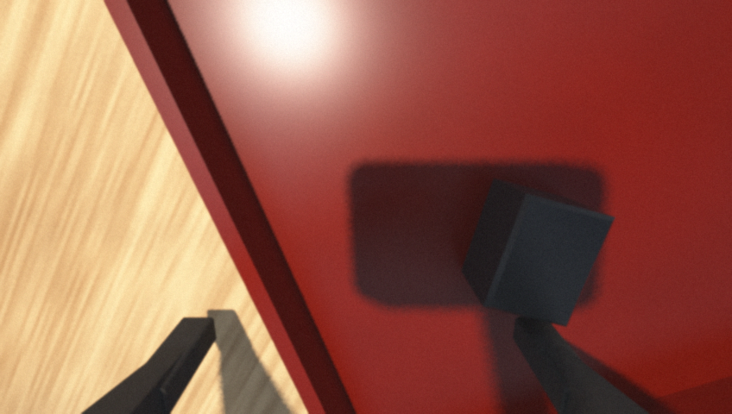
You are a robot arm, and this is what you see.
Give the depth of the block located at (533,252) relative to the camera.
3.4 in
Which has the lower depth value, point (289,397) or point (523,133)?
Point (523,133)
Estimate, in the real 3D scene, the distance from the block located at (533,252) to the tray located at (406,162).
1.6 in
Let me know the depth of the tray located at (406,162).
4.2 in
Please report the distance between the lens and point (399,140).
4.1 in
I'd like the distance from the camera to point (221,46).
3.9 in
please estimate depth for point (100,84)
4.1 in
